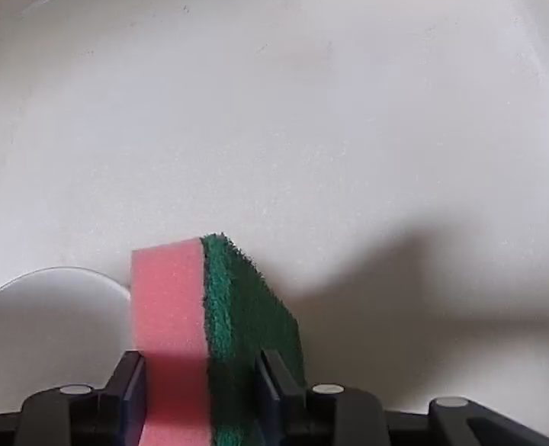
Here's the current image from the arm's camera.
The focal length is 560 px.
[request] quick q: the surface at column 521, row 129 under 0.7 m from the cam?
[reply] yep
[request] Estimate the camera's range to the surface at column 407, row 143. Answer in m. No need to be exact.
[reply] roughly 0.30 m
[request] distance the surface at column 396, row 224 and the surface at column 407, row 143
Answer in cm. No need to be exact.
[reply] roughly 5 cm
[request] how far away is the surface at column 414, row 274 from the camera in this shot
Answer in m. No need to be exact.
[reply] roughly 0.27 m
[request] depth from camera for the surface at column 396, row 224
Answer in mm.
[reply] roughly 285 mm
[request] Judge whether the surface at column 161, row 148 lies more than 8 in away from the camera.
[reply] yep
